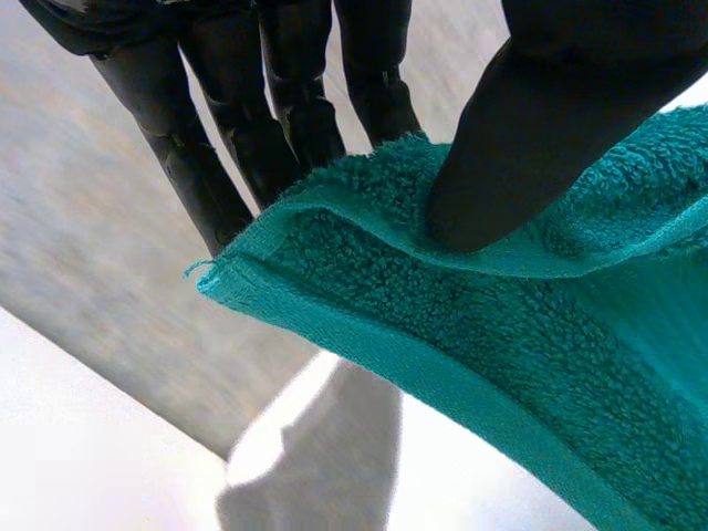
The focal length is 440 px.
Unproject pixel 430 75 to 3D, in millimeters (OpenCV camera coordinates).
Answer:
(124, -317, 709)

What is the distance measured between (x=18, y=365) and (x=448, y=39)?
77.2 centimetres

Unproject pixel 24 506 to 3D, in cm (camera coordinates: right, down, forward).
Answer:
(-31.0, 22.3, 40.6)

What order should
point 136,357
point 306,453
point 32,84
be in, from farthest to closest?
point 136,357 → point 32,84 → point 306,453

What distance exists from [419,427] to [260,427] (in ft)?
1.167

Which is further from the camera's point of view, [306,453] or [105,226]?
[105,226]

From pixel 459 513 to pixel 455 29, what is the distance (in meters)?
0.697

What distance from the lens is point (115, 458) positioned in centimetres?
51.7

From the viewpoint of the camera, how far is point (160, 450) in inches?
23.46

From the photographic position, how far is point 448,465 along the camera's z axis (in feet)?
1.224

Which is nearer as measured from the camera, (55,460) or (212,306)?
(55,460)

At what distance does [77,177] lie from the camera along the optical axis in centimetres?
58.6

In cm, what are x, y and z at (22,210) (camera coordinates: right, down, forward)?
(-44.4, -7.8, 57.5)

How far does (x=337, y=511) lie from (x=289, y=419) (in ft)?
0.875

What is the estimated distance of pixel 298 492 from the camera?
1.387 feet

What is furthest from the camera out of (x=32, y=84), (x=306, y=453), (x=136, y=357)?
(x=136, y=357)

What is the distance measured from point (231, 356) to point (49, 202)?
33.5 cm

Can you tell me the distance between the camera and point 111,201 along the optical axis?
603 millimetres

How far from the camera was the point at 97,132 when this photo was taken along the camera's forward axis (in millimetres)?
584

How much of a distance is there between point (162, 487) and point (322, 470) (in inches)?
9.52

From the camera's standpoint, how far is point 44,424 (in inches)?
19.29

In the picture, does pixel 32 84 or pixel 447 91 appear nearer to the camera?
pixel 32 84

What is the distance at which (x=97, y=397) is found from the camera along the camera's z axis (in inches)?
23.06
